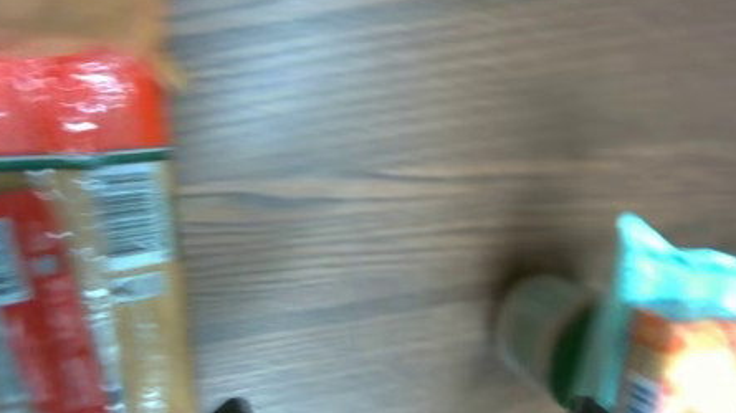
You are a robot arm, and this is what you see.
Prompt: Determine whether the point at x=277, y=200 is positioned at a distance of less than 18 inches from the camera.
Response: yes

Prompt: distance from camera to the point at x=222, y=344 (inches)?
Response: 11.0 inches

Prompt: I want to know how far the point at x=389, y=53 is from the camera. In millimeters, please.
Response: 284 millimeters

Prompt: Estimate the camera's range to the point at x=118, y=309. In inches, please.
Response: 9.1 inches

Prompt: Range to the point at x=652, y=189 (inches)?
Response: 13.7 inches

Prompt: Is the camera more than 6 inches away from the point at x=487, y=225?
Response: yes

